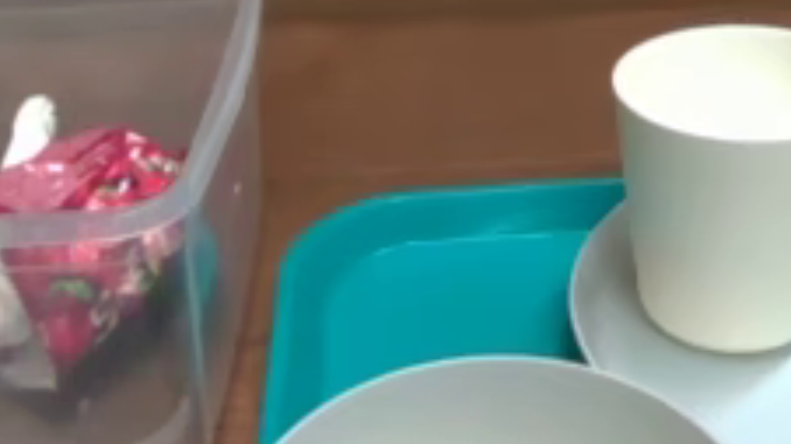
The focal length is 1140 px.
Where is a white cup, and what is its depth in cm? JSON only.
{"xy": [743, 96], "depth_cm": 36.3}
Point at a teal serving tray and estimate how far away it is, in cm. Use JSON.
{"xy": [425, 281], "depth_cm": 40.6}
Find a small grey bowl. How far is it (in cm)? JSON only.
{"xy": [477, 414], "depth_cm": 30.0}
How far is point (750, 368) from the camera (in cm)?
35.3
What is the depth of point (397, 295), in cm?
40.1
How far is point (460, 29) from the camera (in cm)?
60.6
